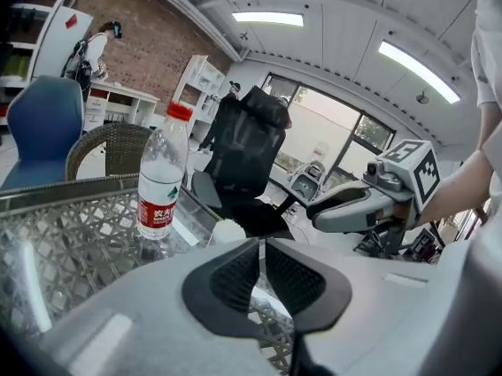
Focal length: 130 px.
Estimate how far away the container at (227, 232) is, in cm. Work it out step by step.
Real size: about 5.1 cm
Opposite edges: (211, 234), (241, 228)
Apparent size = sqrt((241 - 211)^2 + (234 - 228)^2) = 31 px
Distance = focal length * real size / apparent size = 130 * 5.1 / 31 = 21.4 cm
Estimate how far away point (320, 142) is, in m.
2.531
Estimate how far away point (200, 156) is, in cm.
267.1
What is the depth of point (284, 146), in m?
3.323
